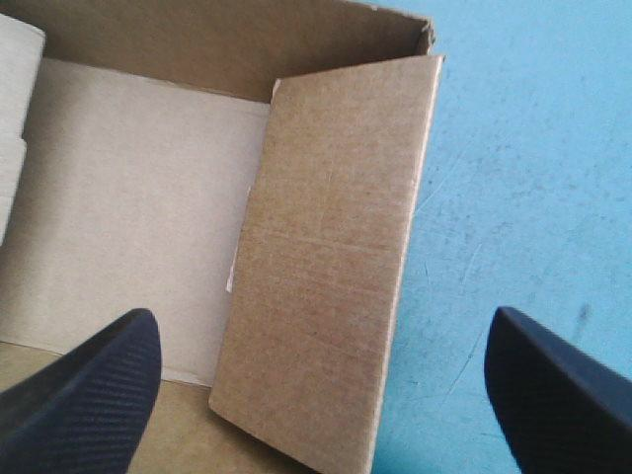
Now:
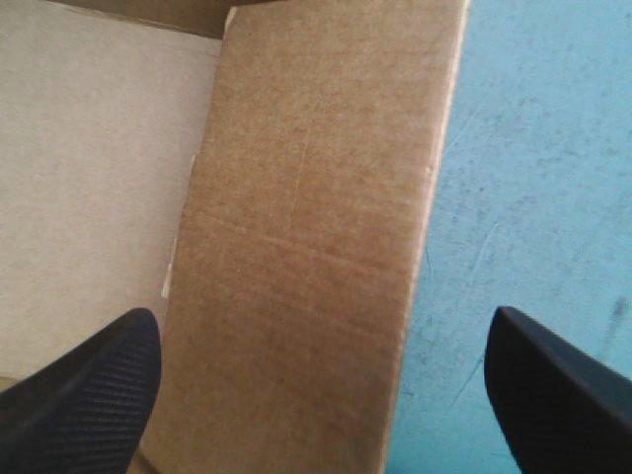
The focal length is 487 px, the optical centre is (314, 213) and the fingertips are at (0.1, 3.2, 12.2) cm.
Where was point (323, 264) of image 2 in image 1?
[343, 251]
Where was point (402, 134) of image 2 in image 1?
[395, 160]
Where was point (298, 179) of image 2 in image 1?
[325, 196]
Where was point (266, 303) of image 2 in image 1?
[303, 283]
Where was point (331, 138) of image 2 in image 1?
[348, 166]
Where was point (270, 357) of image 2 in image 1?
[307, 319]
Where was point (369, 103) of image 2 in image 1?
[374, 140]
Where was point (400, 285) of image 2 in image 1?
[394, 258]
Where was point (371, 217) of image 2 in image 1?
[375, 216]
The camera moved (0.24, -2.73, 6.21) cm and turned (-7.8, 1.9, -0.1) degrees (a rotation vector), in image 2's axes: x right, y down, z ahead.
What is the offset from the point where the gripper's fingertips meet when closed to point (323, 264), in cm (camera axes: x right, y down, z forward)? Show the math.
Match in image 1: (343, 251)
Lens distortion: small
Corrected for the turn = (343, 251) rotated by (7.8, -1.9, 0.1) degrees = (327, 185)
Disparity in y = 185 - 264 = -79 px
Pixels from centre = 185 - 213 = -28 px
Depth = (focal length * move down - pixels from centre * move ahead) / disparity = (487 * (-2.73) - (-28) * 6.21) / (-79) = (-1329.51 - (-173.88)) / (-79) = -1155.63 / (-79) = 14.6 cm
Right of the camera = (x - centre x) * depth / focal length = (323 - 314) * 14.6 / 487 = 0.3 cm
Down from the camera = (y - centre y) * depth / focal length = (264 - 213) * 14.6 / 487 = 1.5 cm
Offset = (right, down, depth) - fingertips = (0.3, 1.5, 14.6) - (0.1, 3.2, 12.2) = (0.2, -1.7, 2.4) cm
If I closed now, would that point be between the fingertips? no
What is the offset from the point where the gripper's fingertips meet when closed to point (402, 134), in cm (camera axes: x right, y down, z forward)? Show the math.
Match in image 1: (395, 160)
Lens distortion: small
Corrected for the turn = (395, 160) rotated by (7.8, -1.9, 0.1) degrees = (380, 92)
Disparity in y = 92 - 134 = -42 px
Pixels from centre = 92 - 213 = -121 px
Depth = (focal length * move down - pixels from centre * move ahead) / disparity = (487 * (-2.73) - (-121) * 6.21) / (-42) = (-1329.51 - (-751.41)) / (-42) = -578.1 / (-42) = 13.8 cm
Right of the camera = (x - centre x) * depth / focal length = (402 - 314) * 13.8 / 487 = 2.5 cm
Down from the camera = (y - centre y) * depth / focal length = (134 - 213) * 13.8 / 487 = -2.2 cm
Offset = (right, down, depth) - fingertips = (2.5, -2.2, 13.8) - (0.1, 3.2, 12.2) = (2.4, -5.4, 1.6) cm
If I closed now, would that point be between the fingertips? no
